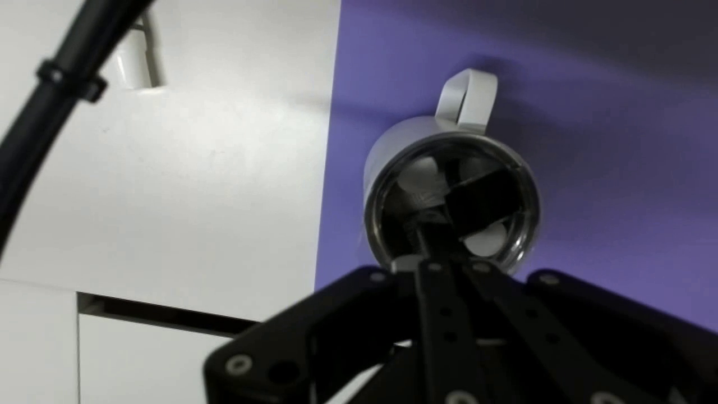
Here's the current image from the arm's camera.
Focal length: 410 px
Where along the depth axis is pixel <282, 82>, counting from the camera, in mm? 276
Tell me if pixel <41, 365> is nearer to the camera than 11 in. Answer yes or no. no
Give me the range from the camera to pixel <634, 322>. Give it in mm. 101
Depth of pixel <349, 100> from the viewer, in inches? 11.0
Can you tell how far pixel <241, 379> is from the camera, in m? 0.082
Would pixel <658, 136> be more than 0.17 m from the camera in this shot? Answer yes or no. yes
